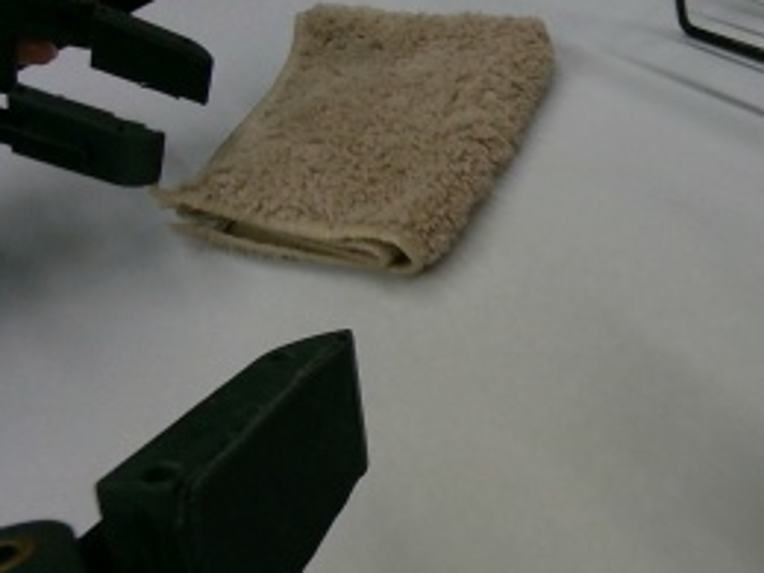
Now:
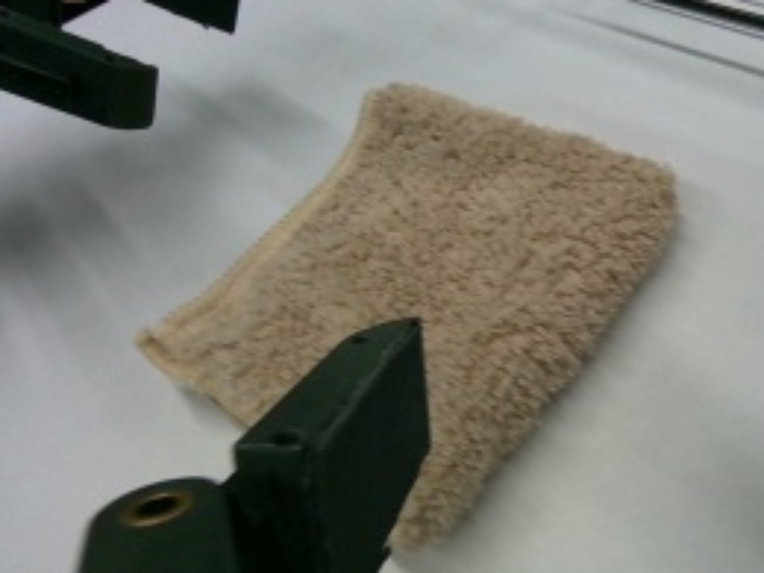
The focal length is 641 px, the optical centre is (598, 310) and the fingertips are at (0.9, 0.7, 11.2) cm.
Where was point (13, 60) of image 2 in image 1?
[33, 134]
